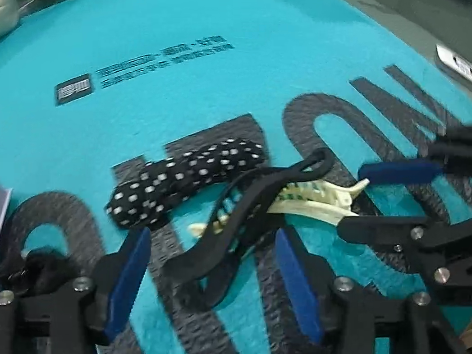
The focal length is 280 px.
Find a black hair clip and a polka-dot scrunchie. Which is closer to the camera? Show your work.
Black hair clip: at (246, 209), depth ≈ 11.8 cm
Polka-dot scrunchie: at (187, 177), depth ≈ 15.7 cm
Compare the depths: 11.8 < 15.7
Answer: black hair clip
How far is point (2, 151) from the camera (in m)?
0.19
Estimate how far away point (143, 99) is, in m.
0.23
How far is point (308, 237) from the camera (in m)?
0.15
